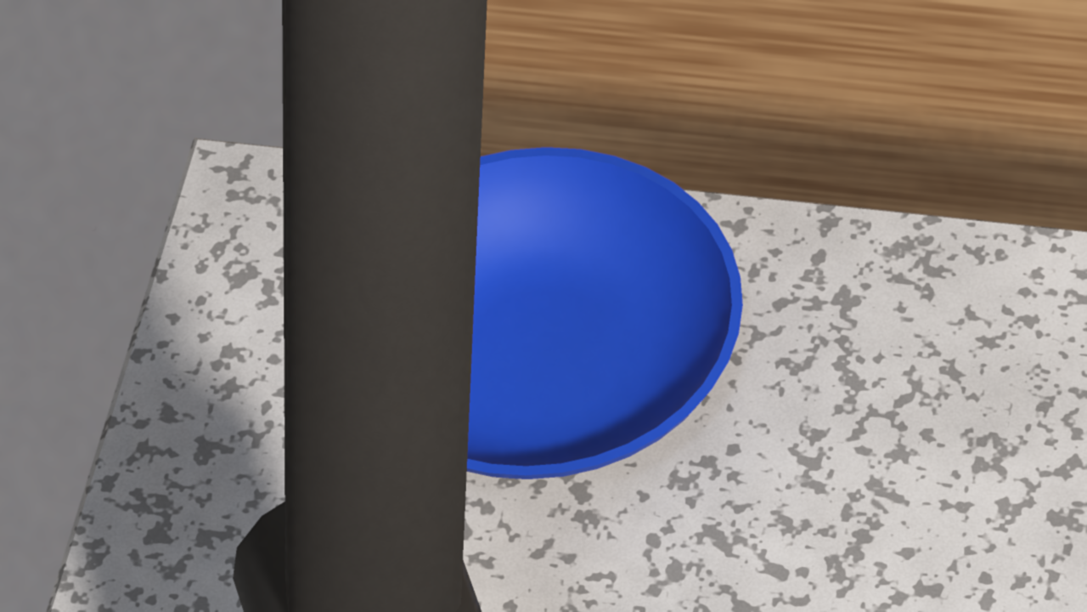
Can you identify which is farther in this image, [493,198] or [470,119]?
[493,198]

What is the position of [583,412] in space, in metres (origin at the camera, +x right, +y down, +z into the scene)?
(0.011, 0.029, 1.284)

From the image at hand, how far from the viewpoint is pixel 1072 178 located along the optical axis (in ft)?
5.499

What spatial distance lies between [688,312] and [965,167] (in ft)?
1.337

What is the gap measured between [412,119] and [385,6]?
0.033m

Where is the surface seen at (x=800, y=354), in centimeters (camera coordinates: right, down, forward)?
(7.1, 1.3, 129.6)

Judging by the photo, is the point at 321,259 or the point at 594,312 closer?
the point at 321,259

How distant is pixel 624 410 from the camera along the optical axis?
1.283m

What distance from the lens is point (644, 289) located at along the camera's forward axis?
1.306 meters

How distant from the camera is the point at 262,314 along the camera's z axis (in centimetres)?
131.9

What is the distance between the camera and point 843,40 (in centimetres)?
164.1

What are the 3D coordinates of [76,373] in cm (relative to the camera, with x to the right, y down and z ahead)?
(-22.5, 3.2, 225.1)

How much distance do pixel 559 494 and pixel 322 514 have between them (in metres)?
0.262

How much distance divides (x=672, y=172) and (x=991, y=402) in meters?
0.451

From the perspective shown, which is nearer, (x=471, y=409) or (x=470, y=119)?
(x=470, y=119)

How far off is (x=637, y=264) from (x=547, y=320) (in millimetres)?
30

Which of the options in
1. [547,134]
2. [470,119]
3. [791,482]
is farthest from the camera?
[547,134]

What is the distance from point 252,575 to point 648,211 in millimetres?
265

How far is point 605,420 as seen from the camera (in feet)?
4.206

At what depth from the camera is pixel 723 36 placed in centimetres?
165.2

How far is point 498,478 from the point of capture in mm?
1278

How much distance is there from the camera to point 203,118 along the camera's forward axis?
7.689ft

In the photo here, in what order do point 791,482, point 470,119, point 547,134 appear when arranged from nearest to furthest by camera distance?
1. point 470,119
2. point 791,482
3. point 547,134
